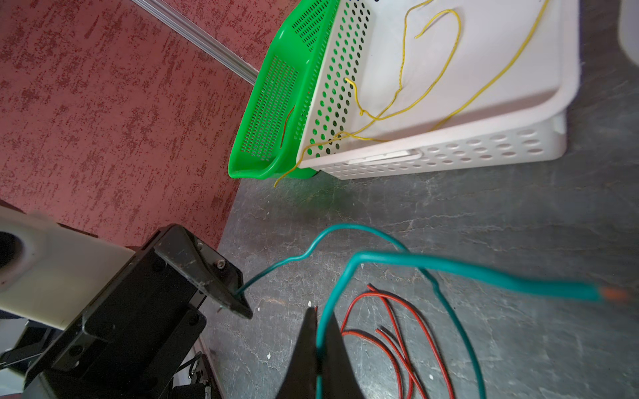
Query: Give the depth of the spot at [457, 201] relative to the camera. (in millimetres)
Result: 215
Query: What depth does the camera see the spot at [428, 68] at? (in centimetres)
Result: 28.4
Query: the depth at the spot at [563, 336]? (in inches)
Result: 5.6
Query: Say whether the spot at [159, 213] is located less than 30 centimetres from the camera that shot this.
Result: No
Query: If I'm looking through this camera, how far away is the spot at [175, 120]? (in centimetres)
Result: 64.9
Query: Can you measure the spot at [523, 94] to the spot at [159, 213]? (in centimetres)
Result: 77.6
